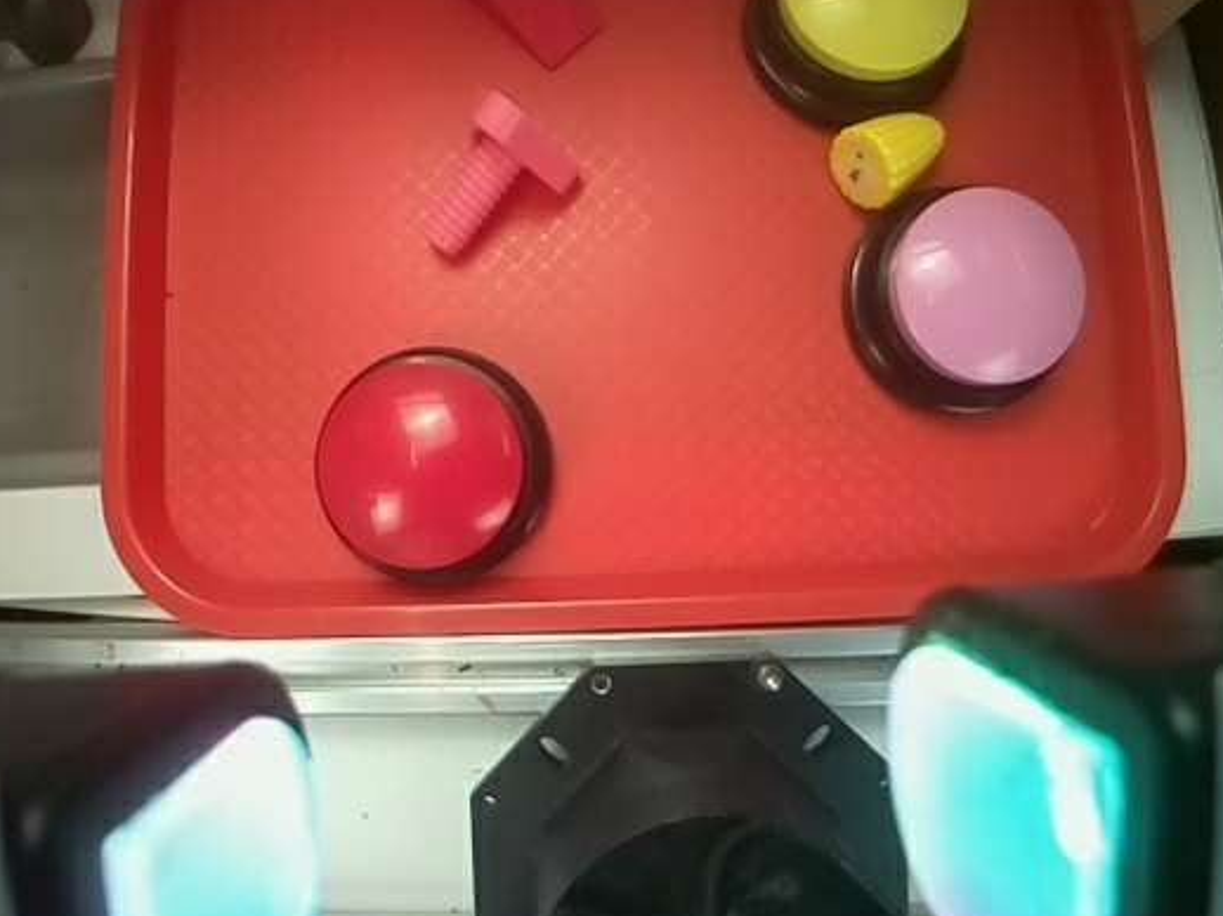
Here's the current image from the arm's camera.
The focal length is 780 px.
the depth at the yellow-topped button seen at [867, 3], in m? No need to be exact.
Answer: 0.28 m.
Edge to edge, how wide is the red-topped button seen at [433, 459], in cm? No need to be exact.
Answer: 8 cm
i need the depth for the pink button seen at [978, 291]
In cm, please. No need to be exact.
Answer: Its depth is about 27 cm.
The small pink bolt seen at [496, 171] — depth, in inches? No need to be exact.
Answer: Depth: 11 in.
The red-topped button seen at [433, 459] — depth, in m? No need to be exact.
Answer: I'd estimate 0.26 m.
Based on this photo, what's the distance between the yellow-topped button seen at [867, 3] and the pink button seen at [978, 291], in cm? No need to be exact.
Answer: Just about 11 cm.
